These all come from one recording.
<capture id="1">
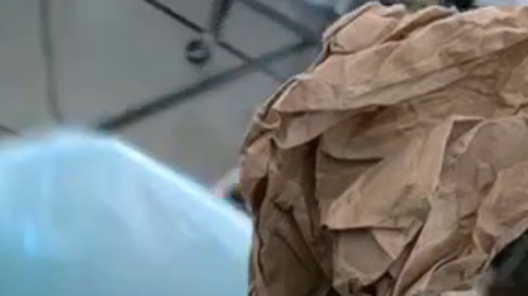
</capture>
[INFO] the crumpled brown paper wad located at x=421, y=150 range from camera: 99 mm.
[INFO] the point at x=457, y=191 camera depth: 97 mm.
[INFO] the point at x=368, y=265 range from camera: 94 mm.
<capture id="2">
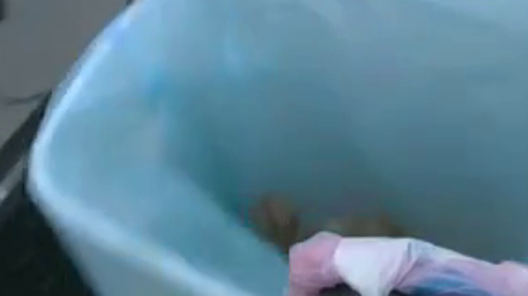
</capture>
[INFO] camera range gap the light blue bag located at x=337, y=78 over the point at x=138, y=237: 94 mm.
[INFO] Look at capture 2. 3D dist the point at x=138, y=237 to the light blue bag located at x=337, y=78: 138 mm.
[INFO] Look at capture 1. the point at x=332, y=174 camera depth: 103 mm.
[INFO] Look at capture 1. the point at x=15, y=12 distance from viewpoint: 2719 mm.
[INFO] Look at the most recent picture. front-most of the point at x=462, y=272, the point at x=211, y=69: The point at x=462, y=272.
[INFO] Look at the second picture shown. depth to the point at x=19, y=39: 1916 mm.
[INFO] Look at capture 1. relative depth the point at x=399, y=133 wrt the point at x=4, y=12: -2583 mm.
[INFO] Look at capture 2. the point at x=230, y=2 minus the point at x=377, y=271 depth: 183 mm.
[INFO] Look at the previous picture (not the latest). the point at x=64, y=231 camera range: 320 mm.
